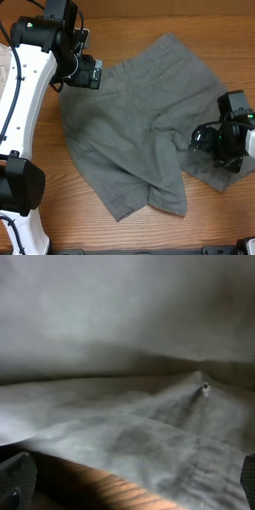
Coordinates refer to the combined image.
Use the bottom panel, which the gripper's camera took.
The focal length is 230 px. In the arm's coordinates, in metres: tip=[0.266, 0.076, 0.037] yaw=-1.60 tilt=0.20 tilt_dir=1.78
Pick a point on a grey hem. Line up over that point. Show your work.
Grey hem: pixel (147, 433)
Spot straight below the gripper: (153, 407)
Gap right in the image ≈ -0.003 m
Gap up in the image ≈ -0.021 m
Image right, in the arm's axes = (cos(yaw), sin(yaw)) = (cos(-1.60), sin(-1.60)) = (-0.029, -1.000)
Image up, in the arm's axes = (-sin(yaw), cos(yaw)) = (1.000, -0.029)
Move = gap right · image right + gap up · image up = -0.003 · (-0.029, -1.000) + (-0.021) · (1.000, -0.029) = (-0.021, 0.004) m
Target = tip + move = (0.266, 0.076) + (-0.021, 0.004) = (0.245, 0.080) m
Length of the move = √((-0.021)² + 0.004²) = 0.021 m
Lined up before moving (within 0.02 m)? 0.021 ≥ 0.02, so no
